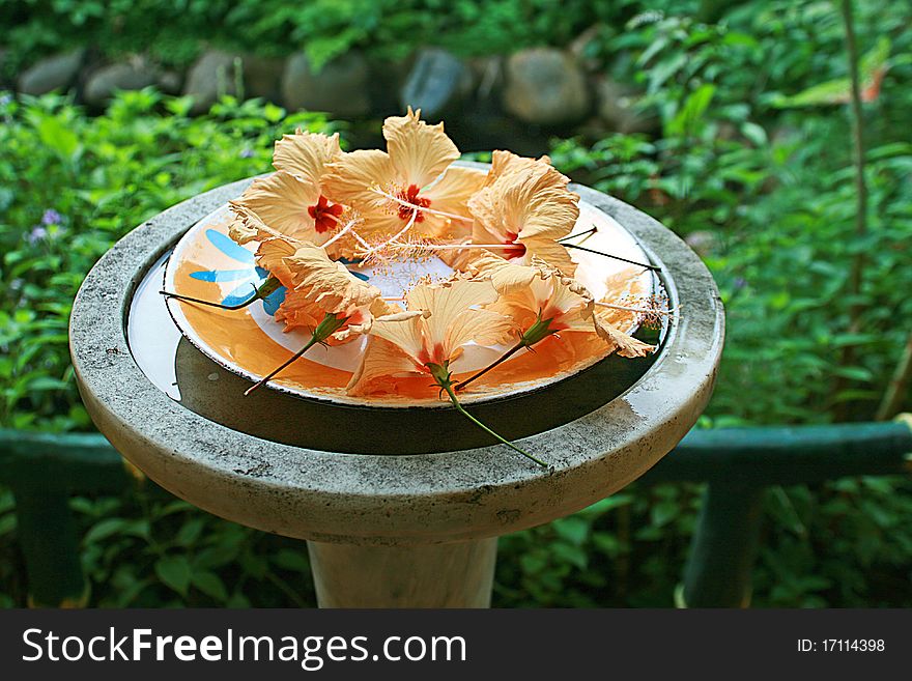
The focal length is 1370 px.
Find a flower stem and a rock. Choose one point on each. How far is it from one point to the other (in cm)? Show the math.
Flower stem: pixel (239, 306), depth ~ 106.5 cm
Rock: pixel (545, 87), depth ~ 329.4 cm
Offset across the image ~ 69.9 cm
Depth offset = 329.4 - 106.5 = 222.9 cm
Distance = sqrt(offset across the image**2 + depth offset**2) = sqrt(69.9**2 + 222.9**2) = 233.6 cm
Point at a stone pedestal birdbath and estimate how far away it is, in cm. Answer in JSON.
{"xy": [412, 455], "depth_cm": 97.2}
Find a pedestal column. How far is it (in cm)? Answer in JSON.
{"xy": [404, 575], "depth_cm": 120.3}
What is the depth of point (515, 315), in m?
1.024
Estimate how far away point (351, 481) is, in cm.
94.5
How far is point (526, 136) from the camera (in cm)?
331.1
